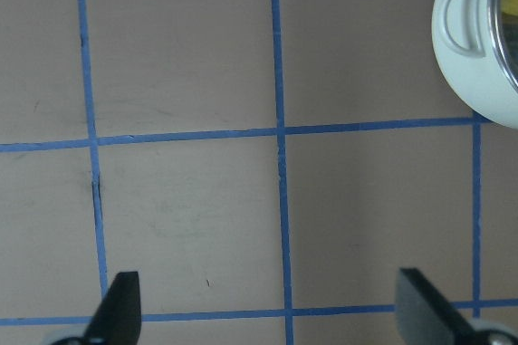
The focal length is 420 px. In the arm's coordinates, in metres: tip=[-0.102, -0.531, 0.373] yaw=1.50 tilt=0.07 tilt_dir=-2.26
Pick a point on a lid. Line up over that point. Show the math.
Lid: pixel (502, 42)
Where the gripper would land: (258, 155)
Offset right in the image ~ 0.222 m
Offset up in the image ~ 0.119 m
Image right, in the arm's axes = (cos(yaw), sin(yaw)) = (cos(1.50), sin(1.50)) = (0.071, 0.997)
Image up, in the arm's axes = (-sin(yaw), cos(yaw)) = (-0.997, 0.071)
Move = offset right * image right + offset up * image up = 0.222 * (0.071, 0.997) + 0.119 * (-0.997, 0.071) = (-0.103, 0.230) m
New position = tip + move = (-0.102, -0.531) + (-0.103, 0.230) = (-0.205, -0.301) m
Length of the move = sqrt((-0.103)**2 + 0.230**2) = 0.252 m
Lined up before moving (within 0.02 m)? 0.252 >= 0.02, so no
